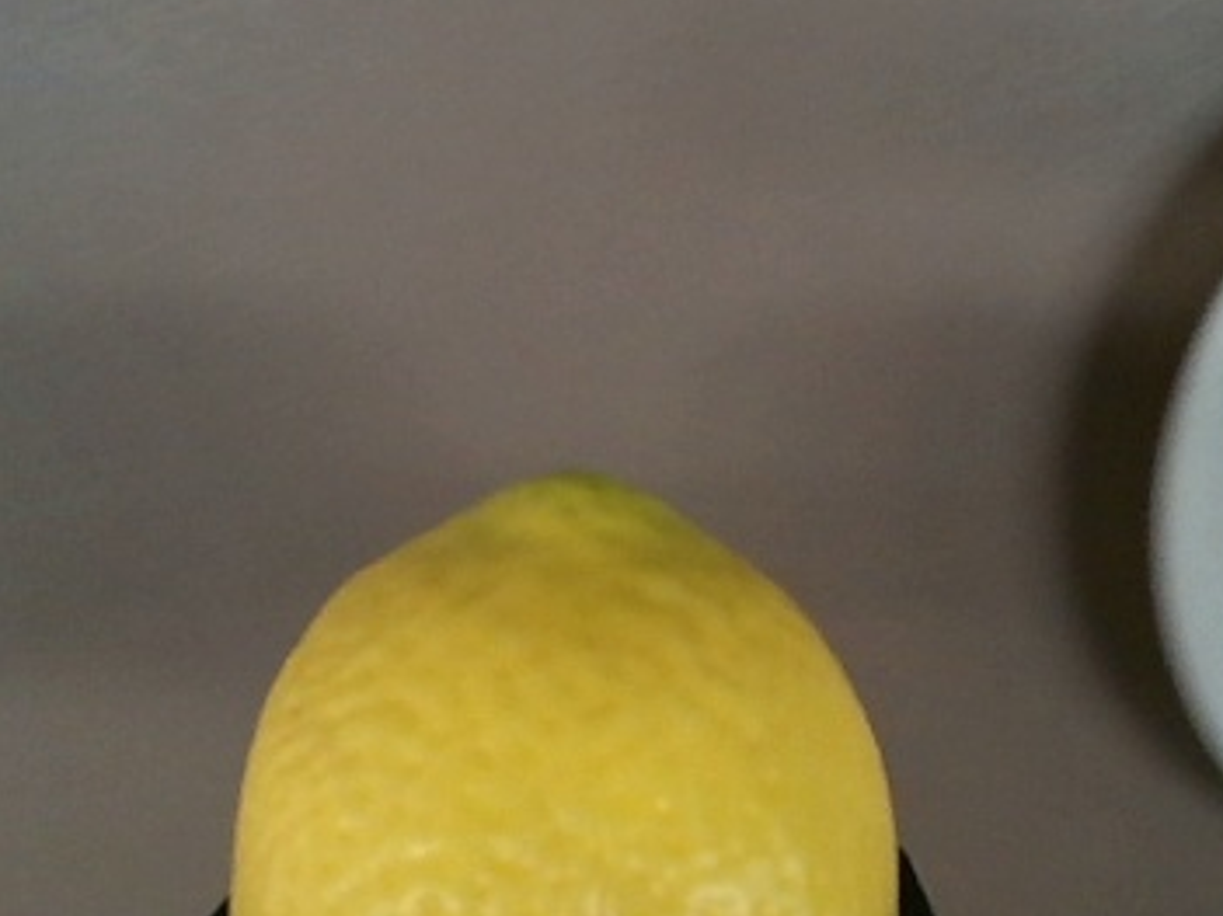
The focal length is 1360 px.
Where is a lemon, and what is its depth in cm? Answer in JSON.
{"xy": [566, 886], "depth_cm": 10.5}
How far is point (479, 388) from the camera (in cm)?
27.5
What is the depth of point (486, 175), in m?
0.263
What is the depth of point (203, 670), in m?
0.291
